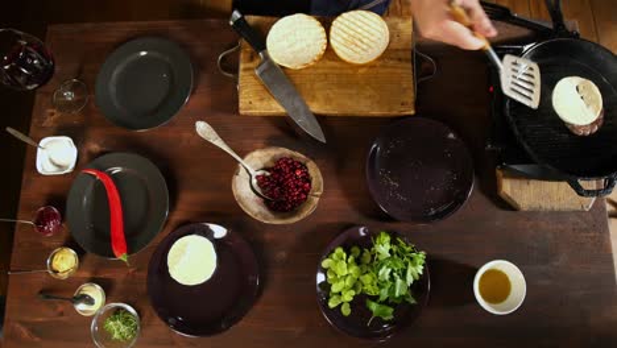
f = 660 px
- Give me the range from the camera to the red chili pepper. I need it in m.
- It's roughly 1.32 m from the lens.
- The wooden bowl near (259, 203) is how far from the spoon in bowl near (226, 148)? I need it in m.
- My estimate is 0.13 m.
- Taking depth into account, what's the distance between the chef's knife near (277, 79) and the black plate near (208, 294)? I need it in m.
- Straight line: 0.44 m.
- Could you tell me how far apart the spot at (152, 38) and the red chili pepper near (114, 214) really are? I need it in m.
- They're about 0.38 m apart.
- What is the true 3D distance from the spot at (255, 282) to the spot at (42, 262)? I need it in m.
- My estimate is 0.44 m.
- Range to the black plate near (208, 294)? I need it in m.
- Maybe 1.29 m.
